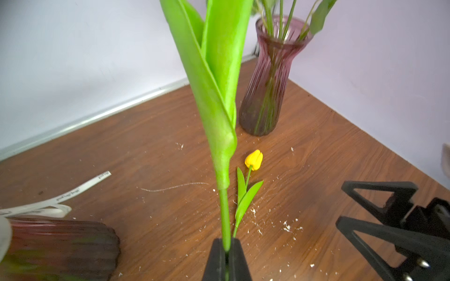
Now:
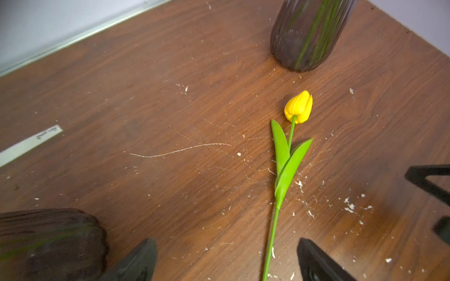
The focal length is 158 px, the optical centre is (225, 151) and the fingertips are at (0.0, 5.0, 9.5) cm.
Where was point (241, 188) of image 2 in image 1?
[214, 213]
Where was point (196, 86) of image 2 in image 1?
[189, 144]
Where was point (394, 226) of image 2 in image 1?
[317, 241]
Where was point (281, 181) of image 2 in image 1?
[239, 208]
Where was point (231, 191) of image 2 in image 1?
[207, 215]
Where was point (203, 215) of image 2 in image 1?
[186, 231]
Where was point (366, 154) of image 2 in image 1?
[300, 192]
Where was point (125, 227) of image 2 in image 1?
[133, 239]
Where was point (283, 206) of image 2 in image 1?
[241, 226]
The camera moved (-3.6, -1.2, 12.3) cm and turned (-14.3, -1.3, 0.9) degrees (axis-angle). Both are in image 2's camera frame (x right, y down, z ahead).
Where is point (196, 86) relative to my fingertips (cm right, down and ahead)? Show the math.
Match in image 1: (189, 144)
Lens distortion: small, but non-square pixels can throw off triangulation
Depth by eye: about 26.4 cm
Right of the camera: about -4.7 cm
Down from the camera: about -10.2 cm
From the fingertips = (right, down, depth) - fingertips = (-4.7, -10.2, 26.4) - (0.0, 5.0, 9.5) = (-4.7, -15.2, 16.9) cm
Would closing now pinch that exact spot? no
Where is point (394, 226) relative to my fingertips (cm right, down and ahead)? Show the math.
Match in image 1: (317, 241)
Lens distortion: small
Corrected for the turn = (317, 241) rotated by (14.3, 1.3, -0.9) degrees = (313, 194)
Shift in x = 313 - 394 = -81 px
Pixels from centre = 313 - 225 = 88 px
Depth = (focal length * move right - pixels from centre * move ahead) / shift = (158 * (-3.6) - 88 * 12.3) / (-81) = (-568.8 - 1082.4) / (-81) = -1651.2 / (-81) = 20.4 cm
Right of the camera: about 22.0 cm
Down from the camera: about 9.0 cm
From the fingertips = (right, down, depth) - fingertips = (22.0, 9.0, 20.4) - (0.0, 5.0, 9.5) = (22.0, 4.0, 10.9) cm
Would closing now pinch that exact spot? no
